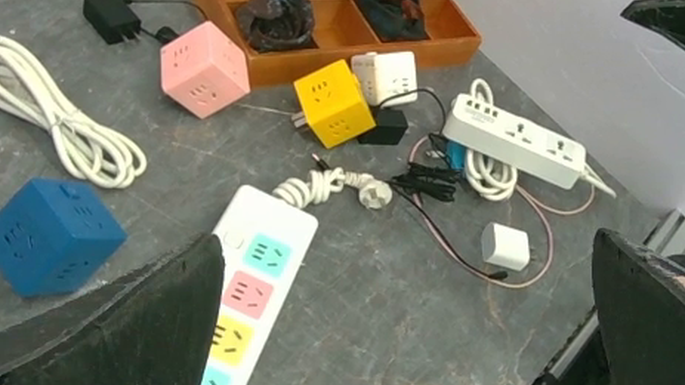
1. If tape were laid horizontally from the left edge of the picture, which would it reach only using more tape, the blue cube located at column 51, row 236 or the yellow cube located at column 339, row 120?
the yellow cube
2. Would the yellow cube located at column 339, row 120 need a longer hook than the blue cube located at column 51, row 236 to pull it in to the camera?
yes
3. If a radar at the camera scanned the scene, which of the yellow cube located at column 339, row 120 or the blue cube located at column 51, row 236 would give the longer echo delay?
the yellow cube
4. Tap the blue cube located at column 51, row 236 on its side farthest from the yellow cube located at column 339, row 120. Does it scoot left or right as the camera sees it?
right
